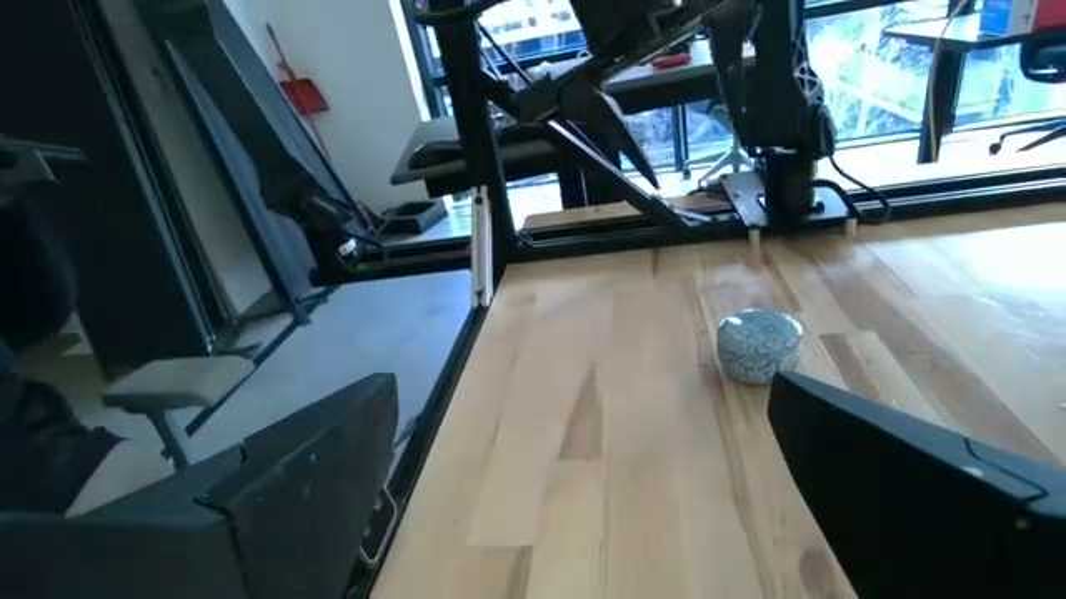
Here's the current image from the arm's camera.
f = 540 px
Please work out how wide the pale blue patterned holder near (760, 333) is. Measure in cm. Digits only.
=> 5.9
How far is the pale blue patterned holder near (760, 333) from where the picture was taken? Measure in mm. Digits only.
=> 408
